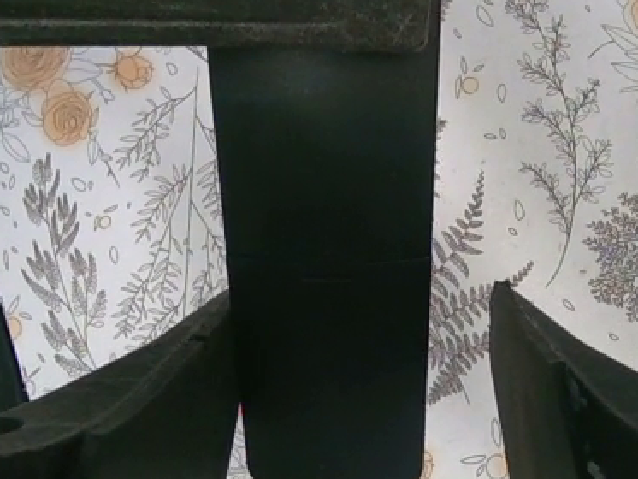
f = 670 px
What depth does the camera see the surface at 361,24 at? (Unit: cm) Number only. 10
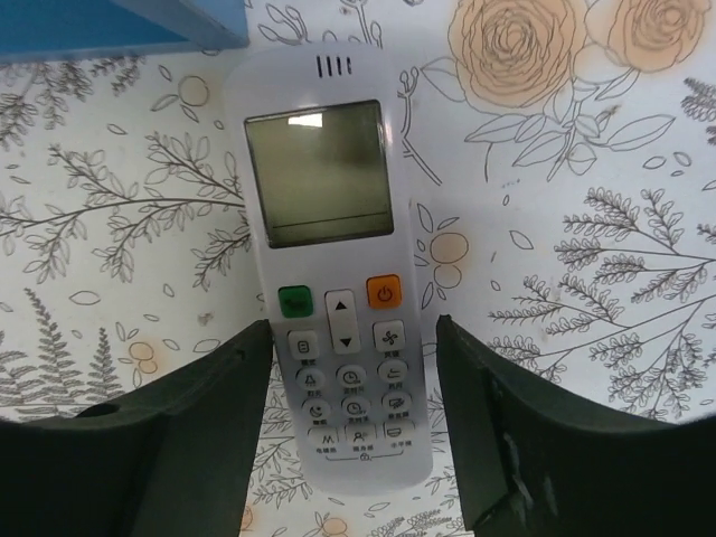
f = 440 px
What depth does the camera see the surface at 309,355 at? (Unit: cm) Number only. 14
